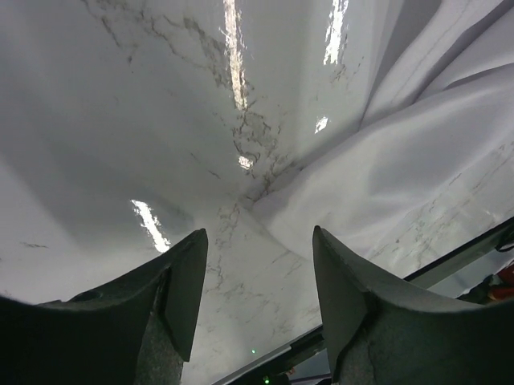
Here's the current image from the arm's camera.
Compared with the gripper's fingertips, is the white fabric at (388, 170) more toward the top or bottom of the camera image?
Top.
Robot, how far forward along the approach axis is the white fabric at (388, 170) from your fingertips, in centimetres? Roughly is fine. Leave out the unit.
4
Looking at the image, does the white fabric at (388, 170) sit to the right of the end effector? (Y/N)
Y.
